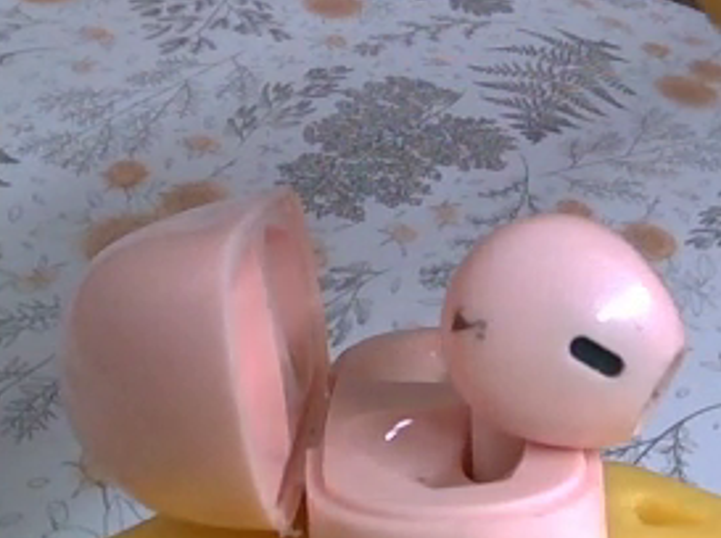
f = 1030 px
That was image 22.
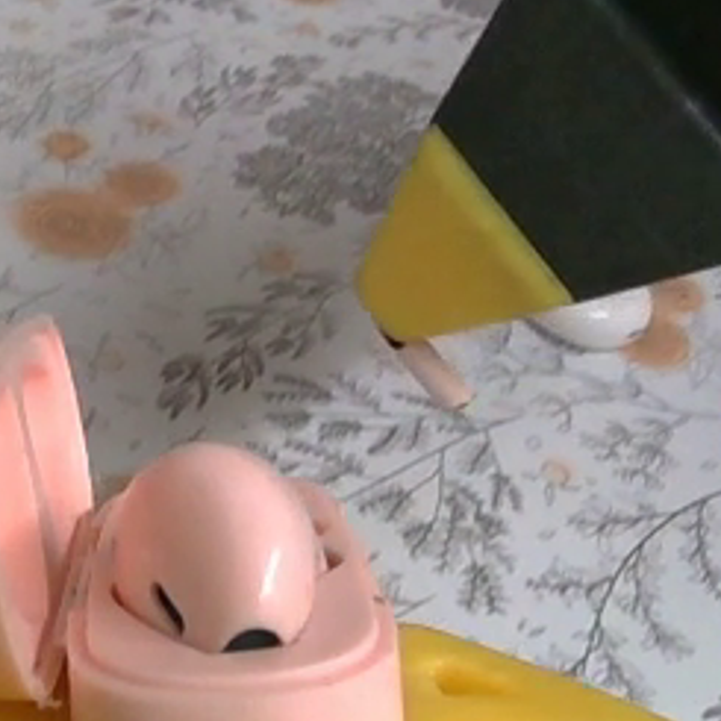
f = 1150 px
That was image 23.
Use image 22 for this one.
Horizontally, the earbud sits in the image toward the right.
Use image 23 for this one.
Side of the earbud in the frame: left.
